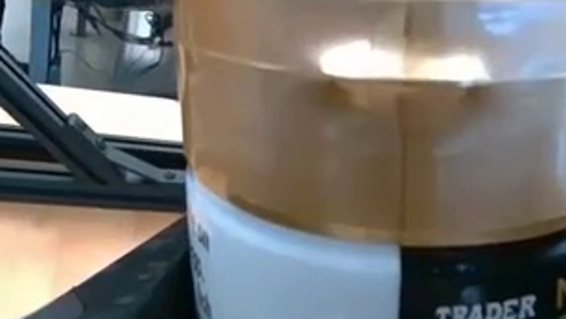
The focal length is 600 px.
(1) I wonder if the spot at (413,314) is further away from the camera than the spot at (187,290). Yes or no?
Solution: No.
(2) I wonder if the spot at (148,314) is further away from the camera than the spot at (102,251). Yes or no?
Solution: No.
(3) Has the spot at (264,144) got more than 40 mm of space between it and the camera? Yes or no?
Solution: Yes.
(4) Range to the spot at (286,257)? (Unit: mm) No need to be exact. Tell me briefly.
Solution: I'd say 67 mm.
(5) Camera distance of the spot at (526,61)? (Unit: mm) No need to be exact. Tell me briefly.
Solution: It's about 57 mm away.
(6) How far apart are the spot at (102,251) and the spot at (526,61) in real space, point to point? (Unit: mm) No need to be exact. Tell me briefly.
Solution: It's about 385 mm.
